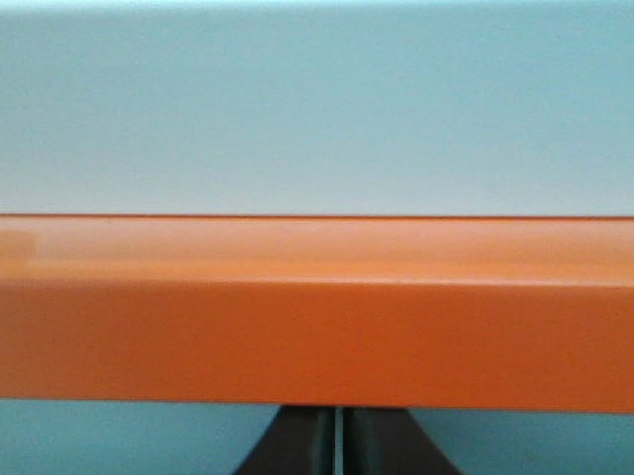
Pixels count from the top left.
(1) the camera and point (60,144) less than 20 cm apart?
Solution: yes
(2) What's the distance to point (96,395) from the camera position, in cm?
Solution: Looks like 9.9 cm.
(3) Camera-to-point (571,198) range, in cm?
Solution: Approximately 10.5 cm.
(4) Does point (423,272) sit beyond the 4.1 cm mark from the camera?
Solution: yes
